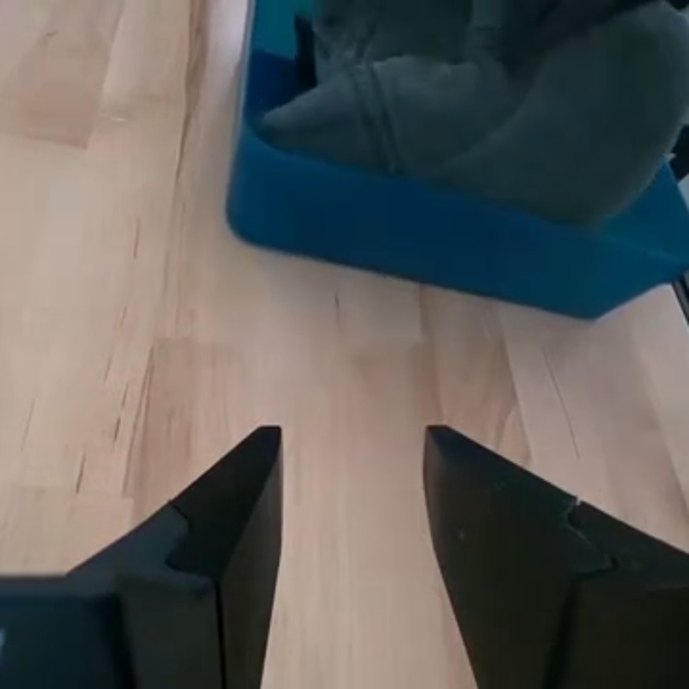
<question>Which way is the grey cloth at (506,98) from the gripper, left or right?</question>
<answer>right</answer>
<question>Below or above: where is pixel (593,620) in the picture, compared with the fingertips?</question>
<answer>below</answer>
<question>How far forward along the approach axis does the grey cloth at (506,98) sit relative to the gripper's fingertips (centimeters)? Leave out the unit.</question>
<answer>20.5</answer>
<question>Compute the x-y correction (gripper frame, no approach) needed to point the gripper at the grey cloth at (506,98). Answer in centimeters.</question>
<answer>right 8.2; up 6.7</answer>
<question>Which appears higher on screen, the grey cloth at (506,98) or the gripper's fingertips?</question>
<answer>the grey cloth at (506,98)</answer>
